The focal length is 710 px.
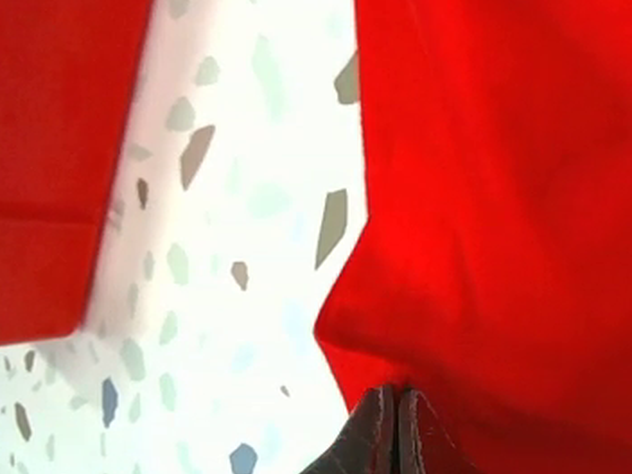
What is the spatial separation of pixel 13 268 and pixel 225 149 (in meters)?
0.097

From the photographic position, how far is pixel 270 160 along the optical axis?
0.241 metres

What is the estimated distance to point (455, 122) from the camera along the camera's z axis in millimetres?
177

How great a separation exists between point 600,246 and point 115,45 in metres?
0.206

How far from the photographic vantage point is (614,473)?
0.144 metres

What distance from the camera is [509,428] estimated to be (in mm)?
159

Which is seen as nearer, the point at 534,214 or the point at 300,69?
the point at 534,214

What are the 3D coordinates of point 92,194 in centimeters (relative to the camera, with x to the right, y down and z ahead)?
(-8.9, -1.6, 30.0)

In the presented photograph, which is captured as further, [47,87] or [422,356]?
[47,87]

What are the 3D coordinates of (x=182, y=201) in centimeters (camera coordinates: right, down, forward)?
(-4.9, -1.2, 27.5)

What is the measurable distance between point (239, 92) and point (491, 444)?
0.150 m

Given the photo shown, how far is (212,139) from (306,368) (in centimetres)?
9.1

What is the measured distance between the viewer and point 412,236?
187 millimetres

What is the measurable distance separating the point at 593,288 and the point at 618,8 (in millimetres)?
61

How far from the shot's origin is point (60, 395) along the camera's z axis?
339 mm

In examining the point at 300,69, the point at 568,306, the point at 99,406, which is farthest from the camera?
the point at 99,406

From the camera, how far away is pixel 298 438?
0.227 metres

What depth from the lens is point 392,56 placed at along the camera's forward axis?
197 mm

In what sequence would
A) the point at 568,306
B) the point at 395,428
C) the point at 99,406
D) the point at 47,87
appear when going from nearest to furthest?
the point at 395,428
the point at 568,306
the point at 47,87
the point at 99,406

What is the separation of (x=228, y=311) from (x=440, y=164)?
0.345 feet

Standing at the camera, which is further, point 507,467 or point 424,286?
point 424,286

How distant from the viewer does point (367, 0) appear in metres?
0.204

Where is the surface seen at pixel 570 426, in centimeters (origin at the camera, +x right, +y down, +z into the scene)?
(5.7, 4.2, 14.9)
